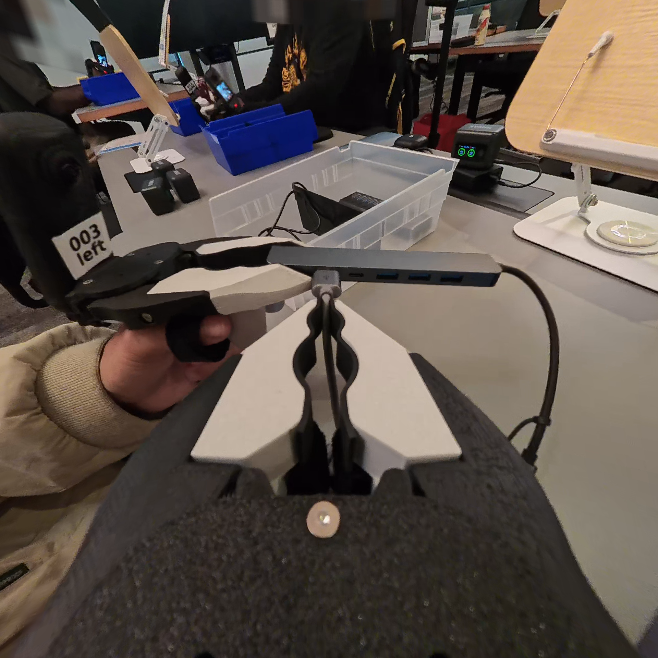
distant one of the grey USB hub located at 384,258, the surface at 460,411	the grey USB hub located at 384,258
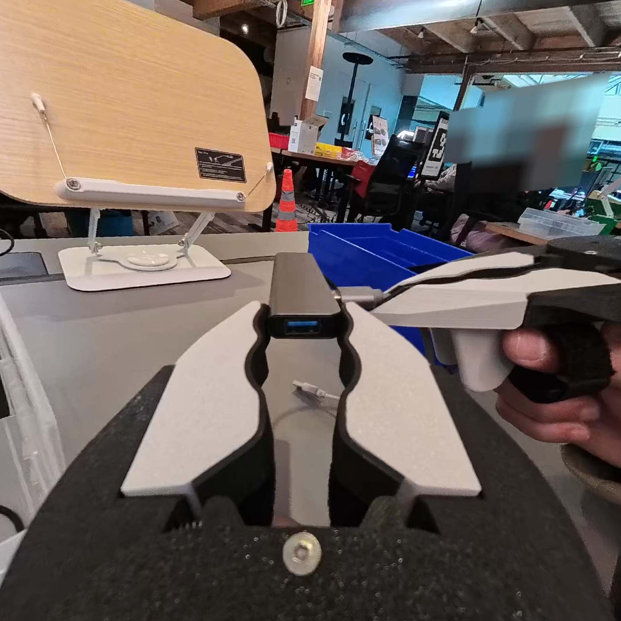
distant one of the surface at 403,21, the wooden stand located at 100,90	the surface at 403,21
